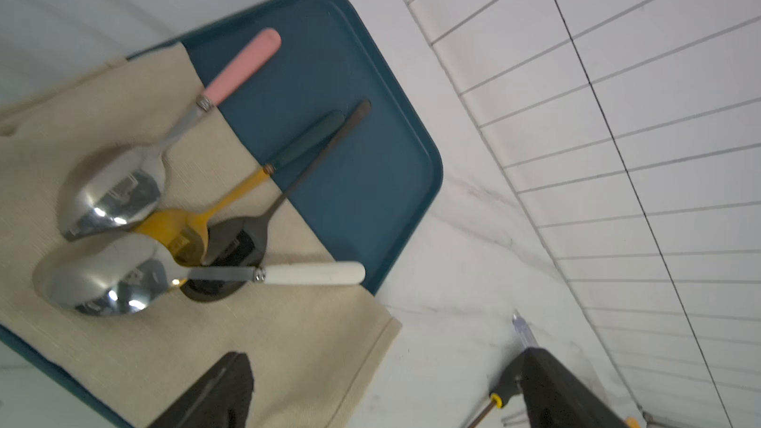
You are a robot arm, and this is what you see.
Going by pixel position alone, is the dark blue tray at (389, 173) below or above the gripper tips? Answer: above
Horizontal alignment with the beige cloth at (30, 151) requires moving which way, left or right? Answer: left
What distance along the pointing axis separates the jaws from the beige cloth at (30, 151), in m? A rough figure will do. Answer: 0.09 m
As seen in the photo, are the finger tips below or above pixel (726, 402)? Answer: above
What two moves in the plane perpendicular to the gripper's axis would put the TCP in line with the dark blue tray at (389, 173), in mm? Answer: right by 17 mm; down by 60 mm
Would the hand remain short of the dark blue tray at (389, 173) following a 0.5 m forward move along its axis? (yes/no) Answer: no
